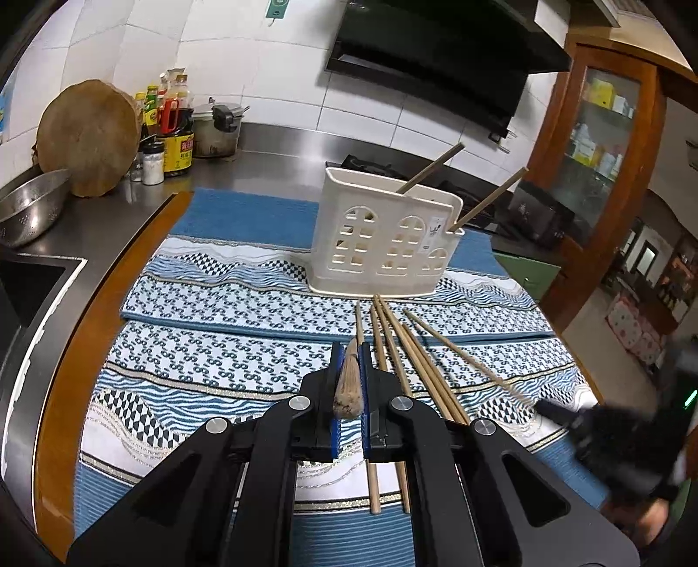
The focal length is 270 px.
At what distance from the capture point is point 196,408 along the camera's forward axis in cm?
18.0

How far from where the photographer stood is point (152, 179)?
50.9 cm

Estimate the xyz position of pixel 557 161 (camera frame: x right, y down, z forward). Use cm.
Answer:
(113.4, -66.6, 105.2)

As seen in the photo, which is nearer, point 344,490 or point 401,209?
point 344,490

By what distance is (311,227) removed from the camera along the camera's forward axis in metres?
0.461

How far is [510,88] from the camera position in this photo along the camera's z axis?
847mm

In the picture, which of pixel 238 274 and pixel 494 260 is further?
pixel 494 260

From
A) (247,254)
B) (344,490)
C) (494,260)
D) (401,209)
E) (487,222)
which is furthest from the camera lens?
(487,222)

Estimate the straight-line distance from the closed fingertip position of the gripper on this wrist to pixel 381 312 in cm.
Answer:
20.0

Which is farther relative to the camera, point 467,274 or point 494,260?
point 494,260

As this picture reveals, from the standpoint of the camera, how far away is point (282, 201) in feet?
1.646

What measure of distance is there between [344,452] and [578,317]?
1.658 metres

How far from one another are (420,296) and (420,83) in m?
0.961

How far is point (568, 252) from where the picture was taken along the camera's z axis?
1001mm

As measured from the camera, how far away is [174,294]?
10.21 inches

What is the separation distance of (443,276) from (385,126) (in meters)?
0.862

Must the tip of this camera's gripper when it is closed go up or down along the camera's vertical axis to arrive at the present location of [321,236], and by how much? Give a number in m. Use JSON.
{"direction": "up", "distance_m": 0.086}

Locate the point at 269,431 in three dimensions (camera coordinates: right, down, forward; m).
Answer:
(-0.023, 0.041, 0.063)

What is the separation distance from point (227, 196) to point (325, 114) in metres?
0.704

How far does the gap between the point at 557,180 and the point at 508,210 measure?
1.421 feet

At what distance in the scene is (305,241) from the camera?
16.72 inches

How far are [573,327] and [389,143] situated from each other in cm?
145.8

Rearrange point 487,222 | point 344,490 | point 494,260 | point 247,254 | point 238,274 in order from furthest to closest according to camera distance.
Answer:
point 487,222 > point 494,260 > point 247,254 > point 238,274 > point 344,490

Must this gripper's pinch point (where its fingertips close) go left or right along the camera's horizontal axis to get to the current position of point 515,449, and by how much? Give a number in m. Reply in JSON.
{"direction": "right", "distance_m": 0.044}

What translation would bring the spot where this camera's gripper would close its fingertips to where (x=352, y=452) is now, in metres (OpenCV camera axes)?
(0.000, 0.106, 0.059)

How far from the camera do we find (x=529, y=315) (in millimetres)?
431

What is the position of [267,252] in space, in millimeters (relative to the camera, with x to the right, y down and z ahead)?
(-123, -43, 376)
